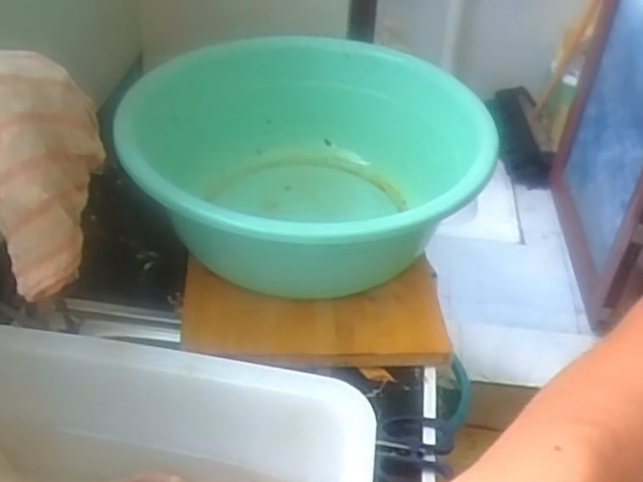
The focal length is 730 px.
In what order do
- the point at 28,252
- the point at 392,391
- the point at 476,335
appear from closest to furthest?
1. the point at 28,252
2. the point at 392,391
3. the point at 476,335

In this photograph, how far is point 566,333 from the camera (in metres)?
1.91

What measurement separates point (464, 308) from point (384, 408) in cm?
126.2

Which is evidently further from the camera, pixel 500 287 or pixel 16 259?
pixel 500 287

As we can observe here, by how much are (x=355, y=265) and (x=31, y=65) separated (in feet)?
1.32

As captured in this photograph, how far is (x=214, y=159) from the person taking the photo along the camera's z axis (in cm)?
102.5

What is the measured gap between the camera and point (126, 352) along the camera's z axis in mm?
568

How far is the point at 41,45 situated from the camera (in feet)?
4.54

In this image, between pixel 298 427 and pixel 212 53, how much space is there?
0.63 meters

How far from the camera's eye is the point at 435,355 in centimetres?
79.4

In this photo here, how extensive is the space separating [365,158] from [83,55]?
67.5cm

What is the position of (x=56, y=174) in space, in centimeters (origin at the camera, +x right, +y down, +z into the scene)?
(-18.9, -4.8, 51.5)

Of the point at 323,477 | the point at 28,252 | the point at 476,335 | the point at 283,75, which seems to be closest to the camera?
the point at 28,252

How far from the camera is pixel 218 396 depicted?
57.1 centimetres

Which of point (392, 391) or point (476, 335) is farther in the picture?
point (476, 335)

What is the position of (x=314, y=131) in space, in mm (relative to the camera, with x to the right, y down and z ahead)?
(-11, -166, 1096)

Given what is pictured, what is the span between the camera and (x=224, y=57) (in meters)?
1.03

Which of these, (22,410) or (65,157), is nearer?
(65,157)

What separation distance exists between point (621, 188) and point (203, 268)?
131.1 cm

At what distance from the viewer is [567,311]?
1.98m

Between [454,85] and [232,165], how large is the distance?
345 millimetres

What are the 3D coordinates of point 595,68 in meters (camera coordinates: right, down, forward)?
(0.716, -0.451, 1.891)

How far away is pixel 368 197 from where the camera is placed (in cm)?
105.4
